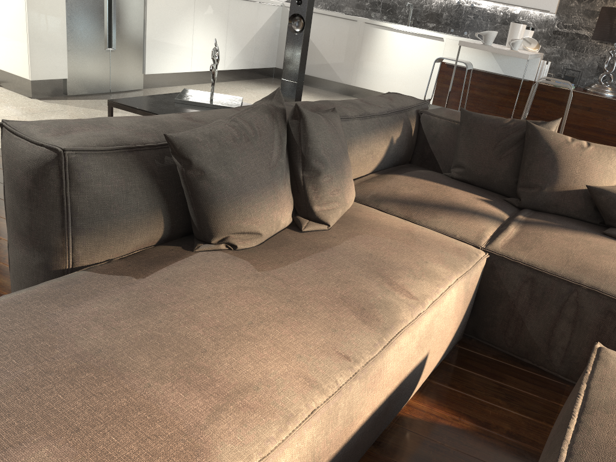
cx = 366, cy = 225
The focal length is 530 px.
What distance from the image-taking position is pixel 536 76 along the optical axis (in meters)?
6.39

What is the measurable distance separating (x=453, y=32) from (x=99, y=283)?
668cm

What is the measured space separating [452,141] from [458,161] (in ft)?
0.65

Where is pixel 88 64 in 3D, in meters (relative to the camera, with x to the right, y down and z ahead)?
(-2.34, -1.36, 4.46)

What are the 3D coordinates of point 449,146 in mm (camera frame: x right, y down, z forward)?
(422, -403, 2690)

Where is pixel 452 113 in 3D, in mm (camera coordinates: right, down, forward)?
(453, -588, 2771)

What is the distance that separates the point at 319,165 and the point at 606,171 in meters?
1.31

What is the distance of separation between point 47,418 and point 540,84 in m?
6.31

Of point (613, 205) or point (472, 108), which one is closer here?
point (613, 205)

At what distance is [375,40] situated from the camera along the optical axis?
6769mm

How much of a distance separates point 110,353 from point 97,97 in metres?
4.20

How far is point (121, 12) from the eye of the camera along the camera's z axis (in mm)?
4619

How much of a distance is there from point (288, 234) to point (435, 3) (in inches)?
248

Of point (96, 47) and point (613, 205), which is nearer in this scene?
point (613, 205)

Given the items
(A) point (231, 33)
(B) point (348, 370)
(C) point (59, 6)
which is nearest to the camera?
(B) point (348, 370)

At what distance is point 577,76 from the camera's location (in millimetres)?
6725

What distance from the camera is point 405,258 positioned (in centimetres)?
162

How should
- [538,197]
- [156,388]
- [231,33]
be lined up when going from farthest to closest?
1. [231,33]
2. [538,197]
3. [156,388]

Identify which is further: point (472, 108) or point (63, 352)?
point (472, 108)

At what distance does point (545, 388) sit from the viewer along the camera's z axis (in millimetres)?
1839

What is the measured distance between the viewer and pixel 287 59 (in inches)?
107

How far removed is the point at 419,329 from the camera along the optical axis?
1.40 meters

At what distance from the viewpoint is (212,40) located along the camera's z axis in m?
5.89
